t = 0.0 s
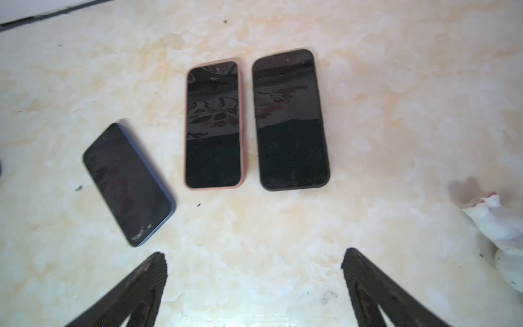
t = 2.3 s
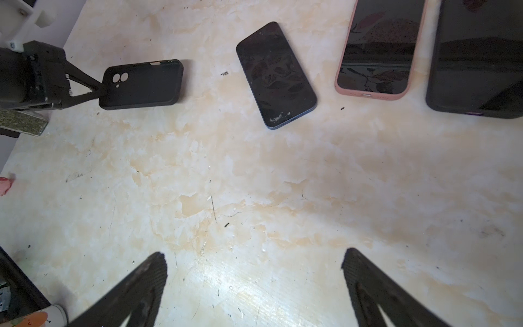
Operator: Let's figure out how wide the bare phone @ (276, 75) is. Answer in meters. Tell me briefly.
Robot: Edge to edge, the bare phone @ (276, 75) spans 0.071 m.
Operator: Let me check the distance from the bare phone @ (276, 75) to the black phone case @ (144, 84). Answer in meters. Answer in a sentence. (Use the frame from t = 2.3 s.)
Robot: A string stretched from the bare phone @ (276, 75) to the black phone case @ (144, 84) would measure 0.219 m.
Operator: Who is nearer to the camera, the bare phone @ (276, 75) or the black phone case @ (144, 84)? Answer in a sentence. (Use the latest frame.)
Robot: In the comparison between the bare phone @ (276, 75) and the black phone case @ (144, 84), the closer to the camera is the bare phone.
